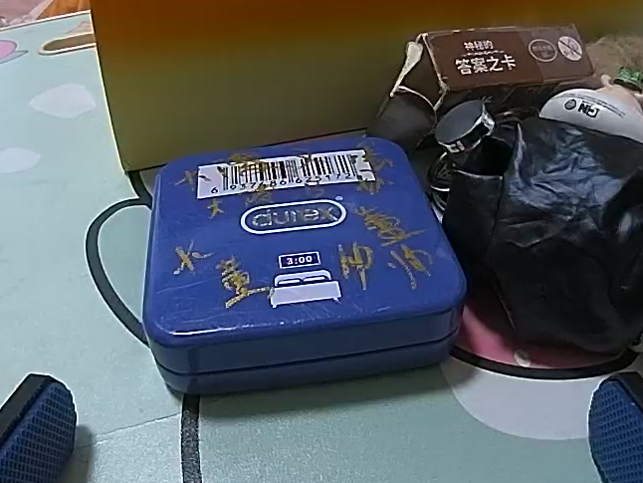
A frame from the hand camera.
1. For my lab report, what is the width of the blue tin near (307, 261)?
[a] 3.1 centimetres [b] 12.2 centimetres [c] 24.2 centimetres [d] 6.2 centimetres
d
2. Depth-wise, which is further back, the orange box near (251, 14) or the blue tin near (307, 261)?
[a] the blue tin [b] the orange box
b
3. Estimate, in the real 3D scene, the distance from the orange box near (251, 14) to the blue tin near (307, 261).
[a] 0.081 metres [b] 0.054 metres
a
